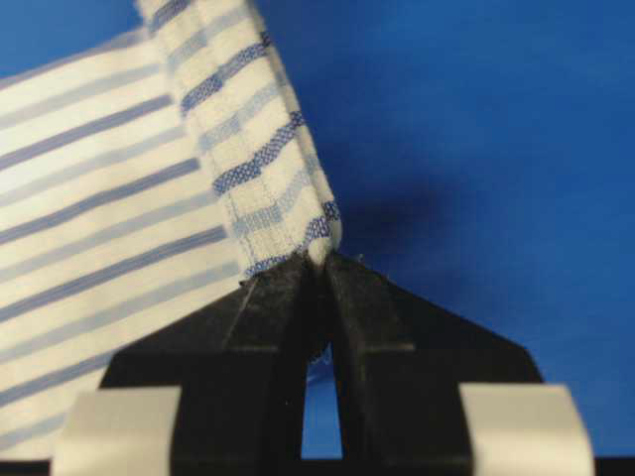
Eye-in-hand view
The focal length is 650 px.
<question>How far is the spot at pixel (467, 257) from where the picture was taken (centimetres)?</question>
<answer>The spot at pixel (467, 257) appears at a camera distance of 22.1 centimetres.</answer>
<question>Distance from the spot at pixel (627, 71) to the spot at pixel (229, 253) (centimetres)?</question>
<answer>The spot at pixel (229, 253) and the spot at pixel (627, 71) are 16.0 centimetres apart.</answer>
<question>how far away is the spot at pixel (467, 257) from the spot at pixel (80, 159)
Use centimetres.</question>
<answer>The spot at pixel (80, 159) and the spot at pixel (467, 257) sit about 13.6 centimetres from each other.</answer>
<question>Under 10 centimetres from the camera, the spot at pixel (629, 132)? Reply YES or NO.</question>
<answer>NO</answer>
<question>Depth estimate for the spot at pixel (80, 159), please. Use centimetres.</question>
<answer>The camera is separated from the spot at pixel (80, 159) by 21.8 centimetres.</answer>
<question>Need depth of the spot at pixel (618, 322) from the camera. Use centimetres.</question>
<answer>The range from the camera to the spot at pixel (618, 322) is 22.0 centimetres.</answer>
<question>How much distance separates the camera from the spot at pixel (627, 71) (centimetres)?</question>
<answer>The distance between the lens and the spot at pixel (627, 71) is 23.7 centimetres.</answer>
